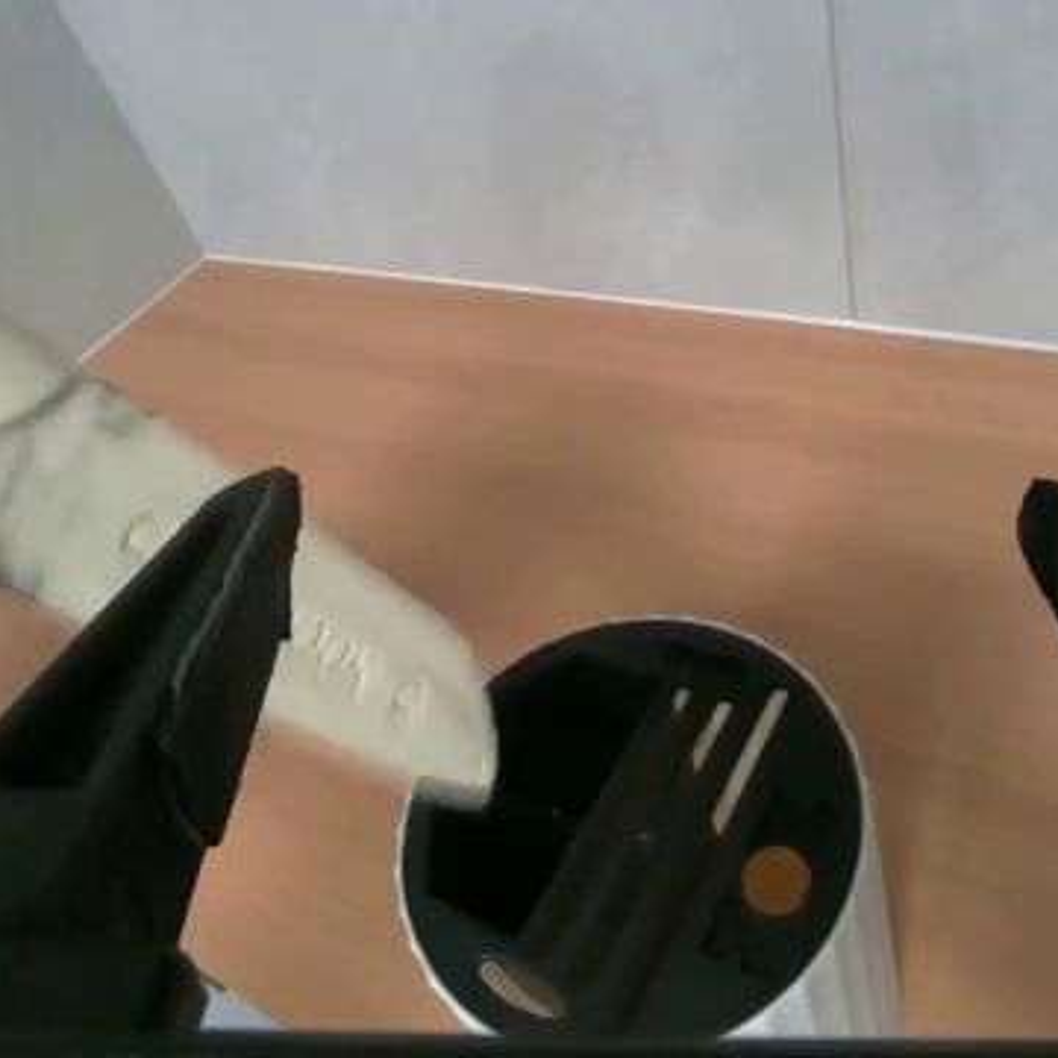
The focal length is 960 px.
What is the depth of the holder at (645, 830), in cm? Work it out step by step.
Physical size ≈ 14.2 cm
Opposite edges: (404, 830), (862, 830)
Size in pixels = 862 - 404 = 458 px
Depth = focal length * physical size / size in pixels = 960 * 14.2 / 458 = 29.8 cm
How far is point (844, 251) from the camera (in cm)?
71.9
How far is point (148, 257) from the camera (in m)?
1.079
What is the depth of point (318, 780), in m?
0.601
